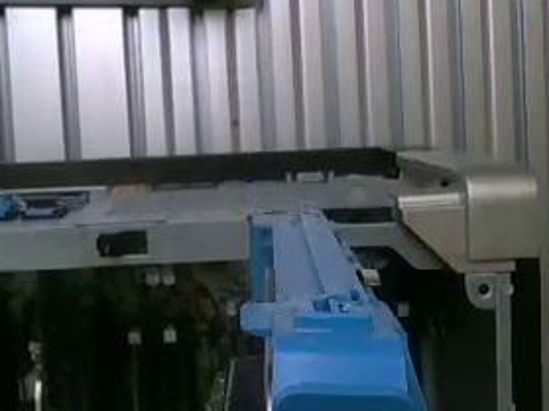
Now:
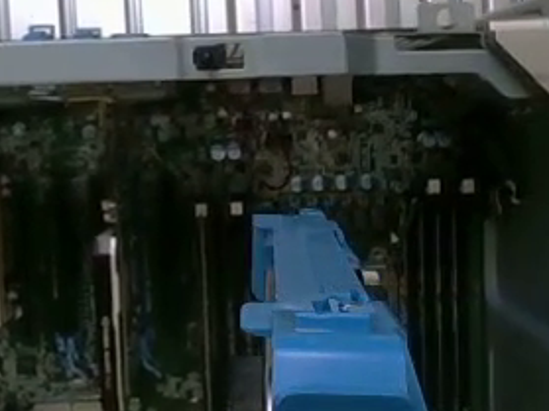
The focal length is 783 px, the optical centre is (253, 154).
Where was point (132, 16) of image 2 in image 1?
[71, 132]
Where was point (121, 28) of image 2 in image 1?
[59, 144]
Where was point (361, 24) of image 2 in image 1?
[300, 144]
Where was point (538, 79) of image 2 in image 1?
[445, 259]
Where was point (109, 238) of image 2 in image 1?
[34, 382]
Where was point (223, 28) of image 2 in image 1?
[161, 146]
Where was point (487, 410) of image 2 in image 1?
out of view
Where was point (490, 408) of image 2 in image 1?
out of view
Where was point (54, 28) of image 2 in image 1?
out of view
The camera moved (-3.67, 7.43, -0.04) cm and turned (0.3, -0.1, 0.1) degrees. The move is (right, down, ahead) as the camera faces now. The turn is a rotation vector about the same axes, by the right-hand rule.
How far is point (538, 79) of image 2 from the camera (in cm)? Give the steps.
Match in image 1: (445, 259)
Lens distortion: small
Corrected for the turn = (445, 259) rotated by (-0.3, 0.1, -0.1) degrees = (447, 263)
Disparity in y = 263 - 79 = 184 px
Pixels from centre = 263 - 154 = 109 px
Depth = (focal length * move down - pixels from centre * move ahead) / disparity = (783 * 7.43 - 109 * (-0.04)) / 184 = (5817.69 - (-4.36)) / 184 = 5822.05 / 184 = 31.6 cm
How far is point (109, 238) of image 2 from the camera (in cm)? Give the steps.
Match in image 1: (34, 382)
Lens distortion: small
Corrected for the turn = (34, 382) rotated by (-0.3, 0.1, -0.1) degrees = (36, 387)
Disparity in y = 387 - 238 = 149 px
Pixels from centre = 387 - 154 = 233 px
Depth = (focal length * move down - pixels from centre * move ahead) / disparity = (783 * 7.43 - 233 * (-0.04)) / 149 = (5817.69 - (-9.32)) / 149 = 5827.01 / 149 = 39.1 cm
